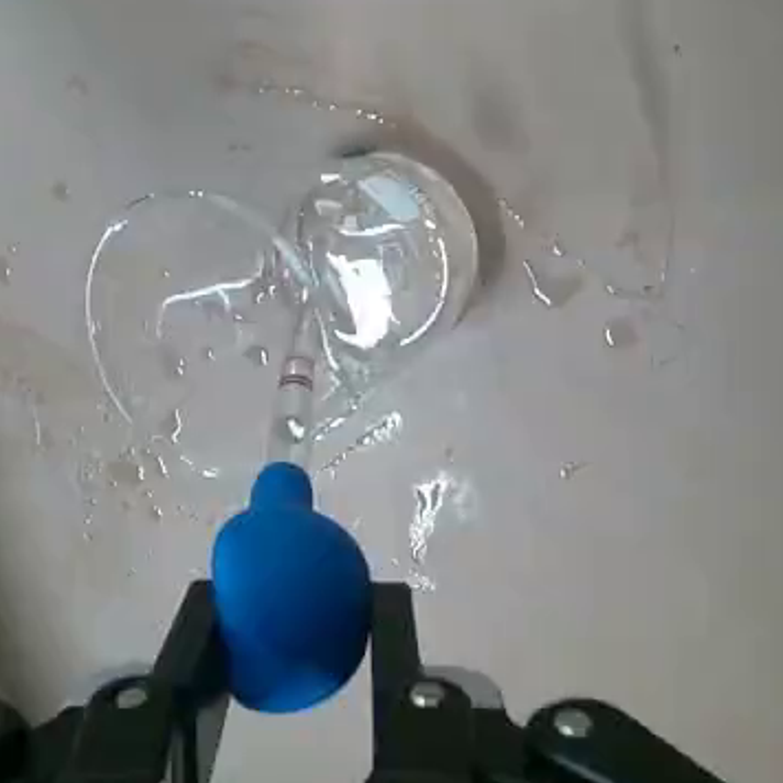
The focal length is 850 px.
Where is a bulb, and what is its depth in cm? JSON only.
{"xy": [291, 597], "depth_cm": 13.5}
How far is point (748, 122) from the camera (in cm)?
27.4
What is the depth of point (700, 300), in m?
0.297
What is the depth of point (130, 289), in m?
0.430
